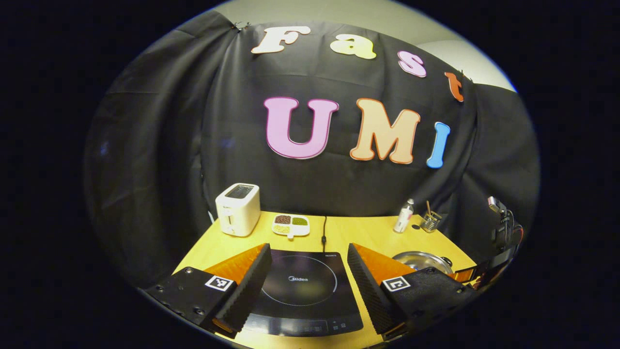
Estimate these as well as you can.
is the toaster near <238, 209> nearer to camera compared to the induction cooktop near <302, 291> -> Nope
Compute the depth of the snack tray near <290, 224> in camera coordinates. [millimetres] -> 639
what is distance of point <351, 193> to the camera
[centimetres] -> 70.8
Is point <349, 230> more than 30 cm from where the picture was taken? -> Yep
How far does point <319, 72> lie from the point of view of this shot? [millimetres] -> 528
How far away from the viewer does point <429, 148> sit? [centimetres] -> 60.6
